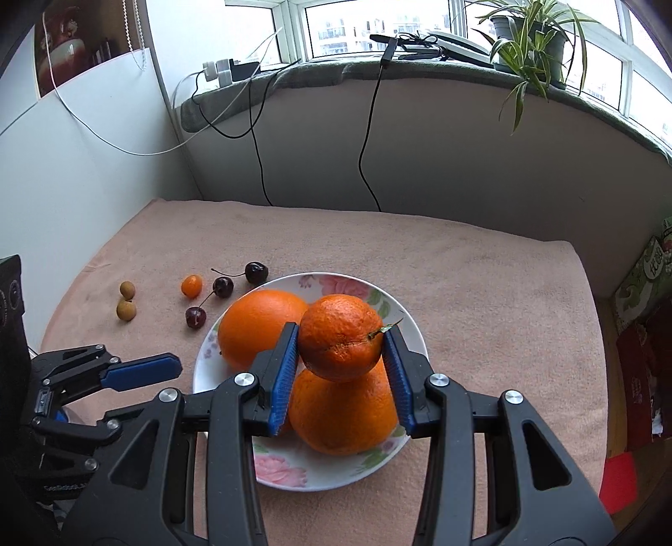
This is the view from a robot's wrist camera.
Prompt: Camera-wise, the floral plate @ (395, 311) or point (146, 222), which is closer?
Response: the floral plate @ (395, 311)

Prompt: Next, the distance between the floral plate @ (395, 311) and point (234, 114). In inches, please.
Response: approximately 19.0 in

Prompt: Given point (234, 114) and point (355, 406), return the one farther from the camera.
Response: point (234, 114)

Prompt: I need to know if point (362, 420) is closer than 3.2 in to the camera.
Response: no

